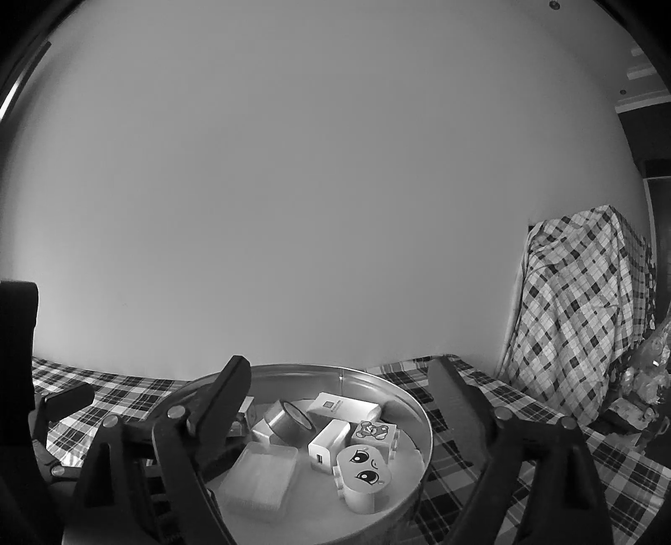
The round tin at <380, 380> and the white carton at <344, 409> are 2.1 inches apart.
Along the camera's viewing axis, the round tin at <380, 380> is 11.0 inches out.
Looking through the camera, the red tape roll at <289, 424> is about 8.6 inches away.
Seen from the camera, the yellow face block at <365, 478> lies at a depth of 6.1 inches.
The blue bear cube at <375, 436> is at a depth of 8.4 inches.
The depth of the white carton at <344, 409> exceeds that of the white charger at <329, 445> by 2.9 inches.
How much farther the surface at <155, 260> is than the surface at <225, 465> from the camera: 6.9 inches.
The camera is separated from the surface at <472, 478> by 6.7 inches.
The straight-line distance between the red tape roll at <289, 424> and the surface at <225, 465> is 3.1 inches.
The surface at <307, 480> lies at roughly 7.2 inches from the camera.
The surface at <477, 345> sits 20.1 inches from the camera.
